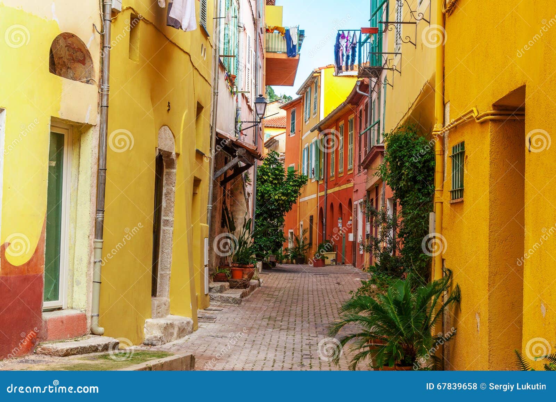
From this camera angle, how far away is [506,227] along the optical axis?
5867mm

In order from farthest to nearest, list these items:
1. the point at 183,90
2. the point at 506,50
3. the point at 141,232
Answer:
the point at 183,90, the point at 141,232, the point at 506,50

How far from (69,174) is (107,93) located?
37.2 inches

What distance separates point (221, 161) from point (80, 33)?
9.42m

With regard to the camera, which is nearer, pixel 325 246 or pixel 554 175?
pixel 554 175

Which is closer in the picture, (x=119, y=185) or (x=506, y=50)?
(x=506, y=50)

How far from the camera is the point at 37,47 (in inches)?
231

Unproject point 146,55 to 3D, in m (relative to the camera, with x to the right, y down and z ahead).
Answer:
(-1.65, -1.82, 8.10)

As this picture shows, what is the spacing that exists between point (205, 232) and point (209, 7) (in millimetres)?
4196

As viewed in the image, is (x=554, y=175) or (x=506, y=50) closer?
(x=554, y=175)

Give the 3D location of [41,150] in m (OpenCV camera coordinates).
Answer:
(-2.16, -0.46, 5.92)

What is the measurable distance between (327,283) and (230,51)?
7759mm

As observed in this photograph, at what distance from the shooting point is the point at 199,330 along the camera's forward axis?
10.0m

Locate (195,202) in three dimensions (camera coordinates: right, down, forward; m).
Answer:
(-1.50, 0.03, 11.72)

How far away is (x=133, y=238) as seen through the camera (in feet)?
25.6

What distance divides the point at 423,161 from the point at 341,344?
4.13 m

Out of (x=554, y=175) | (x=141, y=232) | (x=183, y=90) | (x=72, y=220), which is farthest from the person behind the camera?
(x=183, y=90)

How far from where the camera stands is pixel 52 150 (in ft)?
21.3

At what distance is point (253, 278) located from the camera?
709 inches

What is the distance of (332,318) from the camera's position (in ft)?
38.7

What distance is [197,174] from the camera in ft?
38.1

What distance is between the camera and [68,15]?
6.28 m

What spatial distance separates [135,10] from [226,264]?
9.35m
